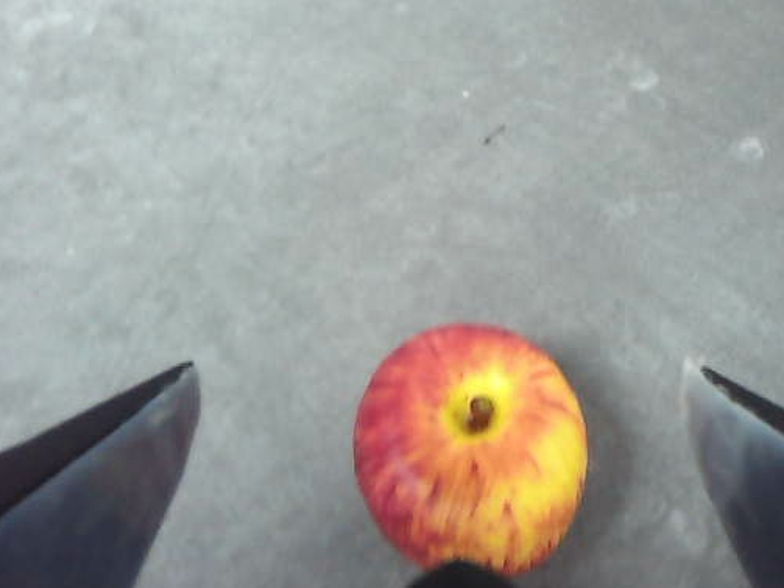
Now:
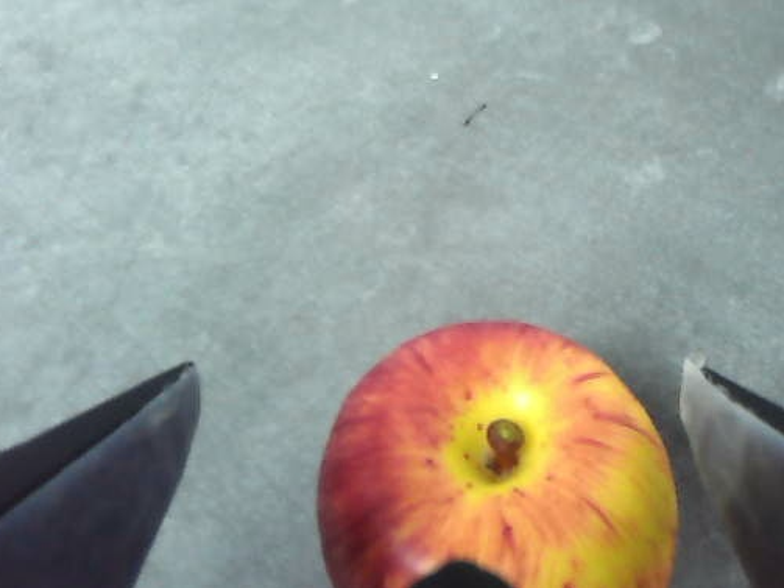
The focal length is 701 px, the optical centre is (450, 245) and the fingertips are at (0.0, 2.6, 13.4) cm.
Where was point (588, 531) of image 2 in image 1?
[524, 472]
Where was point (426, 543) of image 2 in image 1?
[423, 468]
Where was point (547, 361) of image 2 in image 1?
[517, 360]
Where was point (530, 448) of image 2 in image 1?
[497, 416]
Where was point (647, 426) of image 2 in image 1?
[575, 410]
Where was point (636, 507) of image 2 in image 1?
[557, 461]
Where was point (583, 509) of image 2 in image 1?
[523, 458]
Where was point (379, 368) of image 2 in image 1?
[403, 349]
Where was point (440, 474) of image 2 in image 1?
[437, 425]
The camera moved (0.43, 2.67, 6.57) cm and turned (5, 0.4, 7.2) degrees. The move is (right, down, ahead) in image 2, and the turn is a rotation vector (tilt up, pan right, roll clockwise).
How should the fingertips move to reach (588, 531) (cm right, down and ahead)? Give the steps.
Same point in image 1: (524, 472)
Lens distortion: small
Corrected for the turn = (524, 472) rotated by (-5, -0.4, -7.2) degrees = (554, 530)
Shift in x = 554 - 588 = -34 px
Pixels from centre = 554 - 450 = 104 px
Depth = (focal length × move right - pixels from centre × move ahead) / shift = (701 × 0.43 - 104 × 6.57) / (-34) = (301.43 - 683.28) / (-34) = -381.85 / (-34) = 11.2 cm
Right of the camera = (x - centre x) × depth / focal length = (588 - 450) × 11.2 / 701 = 2.2 cm
Down from the camera = (y - centre y) × depth / focal length = (531 - 245) × 11.2 / 701 = 4.6 cm
Offset = (right, down, depth) - fingertips = (2.2, 4.6, 11.2) - (0.0, 2.6, 13.4) = (2.2, 2.0, -2.2) cm
Would the fingertips close on that exact spot? maybe
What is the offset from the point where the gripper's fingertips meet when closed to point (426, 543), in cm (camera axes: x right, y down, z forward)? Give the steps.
Same point in image 1: (423, 468)
Lens distortion: small
Corrected for the turn = (423, 468) rotated by (-5, -0.4, -7.2) degrees = (450, 539)
Shift in x = 450 - 426 = 24 px
Pixels from centre = 450 - 450 = 0 px
Depth = (focal length × move right - pixels from centre × move ahead) / shift = (701 × 0.43 - 0 × 6.57) / 24 = (301.43 - 0) / 24 = 301.43 / 24 = 12.6 cm
Right of the camera = (x - centre x) × depth / focal length = (426 - 450) × 12.6 / 701 = -0.4 cm
Down from the camera = (y - centre y) × depth / focal length = (543 - 245) × 12.6 / 701 = 5.4 cm
Offset = (right, down, depth) - fingertips = (-0.4, 5.4, 12.6) - (0.0, 2.6, 13.4) = (-0.4, 2.8, -0.8) cm
Would the fingertips close on that exact spot? no
